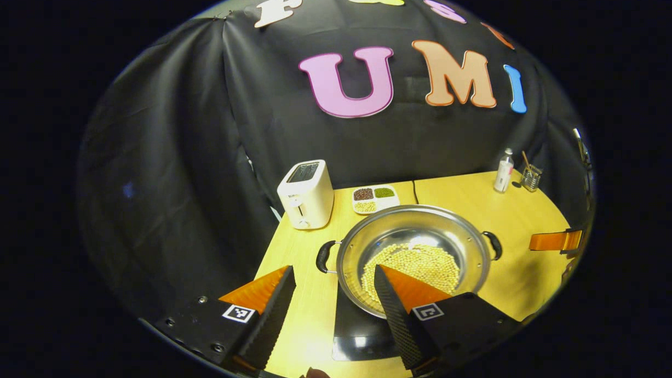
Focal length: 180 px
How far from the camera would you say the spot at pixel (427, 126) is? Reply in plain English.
The distance from the camera to the spot at pixel (427, 126) is 51.3 centimeters.
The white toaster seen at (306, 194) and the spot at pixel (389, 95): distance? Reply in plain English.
The white toaster seen at (306, 194) and the spot at pixel (389, 95) are 43.1 centimeters apart.
